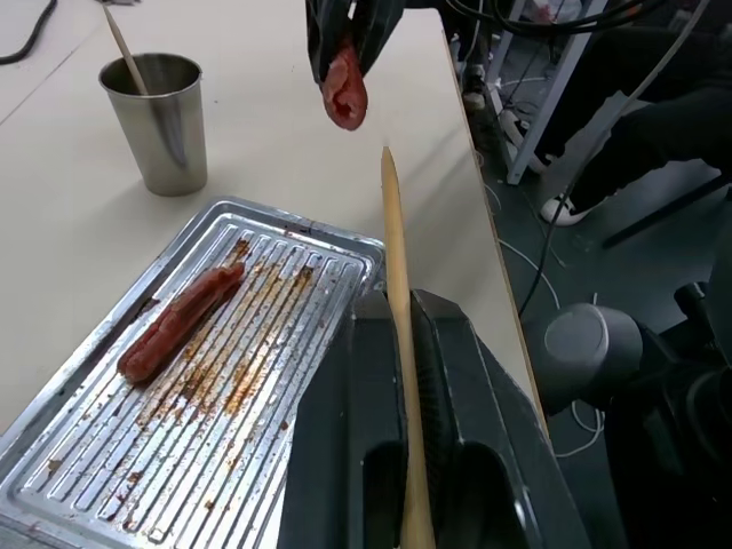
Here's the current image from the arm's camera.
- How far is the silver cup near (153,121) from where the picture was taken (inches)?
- 11.7 inches
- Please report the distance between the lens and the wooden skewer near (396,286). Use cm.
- 9.7 centimeters
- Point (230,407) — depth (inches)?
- 9.3 inches
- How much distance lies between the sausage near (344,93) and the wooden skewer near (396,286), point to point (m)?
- 0.105 meters
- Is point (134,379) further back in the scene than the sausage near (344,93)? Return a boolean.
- true
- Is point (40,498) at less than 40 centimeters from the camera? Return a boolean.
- true
